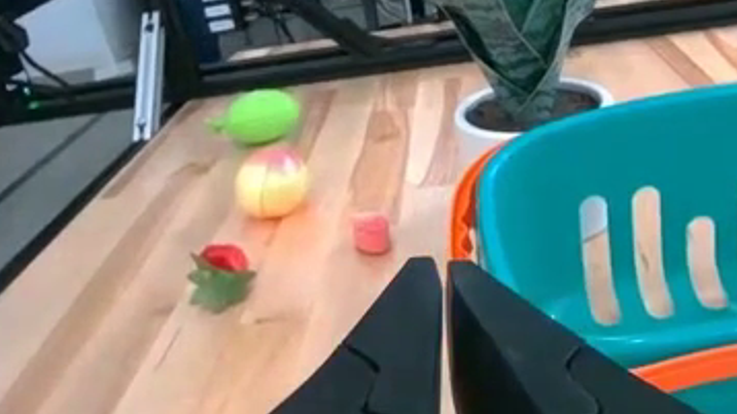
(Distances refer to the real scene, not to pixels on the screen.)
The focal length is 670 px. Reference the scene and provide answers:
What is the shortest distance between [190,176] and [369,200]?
18.2 cm

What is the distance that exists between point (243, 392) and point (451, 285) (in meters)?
0.277

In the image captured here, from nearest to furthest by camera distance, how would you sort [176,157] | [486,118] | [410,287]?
[410,287] → [486,118] → [176,157]

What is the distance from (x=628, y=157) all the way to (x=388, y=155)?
0.944 ft

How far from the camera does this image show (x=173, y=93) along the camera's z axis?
757 mm

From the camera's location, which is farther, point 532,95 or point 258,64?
point 258,64

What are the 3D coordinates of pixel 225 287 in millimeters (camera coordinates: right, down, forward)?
(-85, 48, 409)

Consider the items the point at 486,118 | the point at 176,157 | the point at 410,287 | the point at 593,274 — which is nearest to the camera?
the point at 410,287

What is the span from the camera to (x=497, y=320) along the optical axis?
0.267 feet

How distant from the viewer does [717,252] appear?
30.1 centimetres

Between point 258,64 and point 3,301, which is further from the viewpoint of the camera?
point 258,64

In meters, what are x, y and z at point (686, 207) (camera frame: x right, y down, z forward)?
(0.143, 0.000, 0.296)

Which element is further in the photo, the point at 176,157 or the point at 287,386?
the point at 176,157

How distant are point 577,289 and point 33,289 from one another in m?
0.361

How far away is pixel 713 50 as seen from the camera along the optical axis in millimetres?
591

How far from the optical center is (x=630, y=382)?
0.066 meters

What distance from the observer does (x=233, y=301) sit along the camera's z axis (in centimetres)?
41.5

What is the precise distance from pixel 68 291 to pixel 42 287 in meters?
0.023

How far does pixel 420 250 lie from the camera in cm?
43.0

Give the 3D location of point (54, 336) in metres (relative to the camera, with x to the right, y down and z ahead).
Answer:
(-0.189, 0.078, 0.416)

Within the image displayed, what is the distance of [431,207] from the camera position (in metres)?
0.473

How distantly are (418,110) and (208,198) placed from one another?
213mm

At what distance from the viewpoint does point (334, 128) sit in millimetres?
627
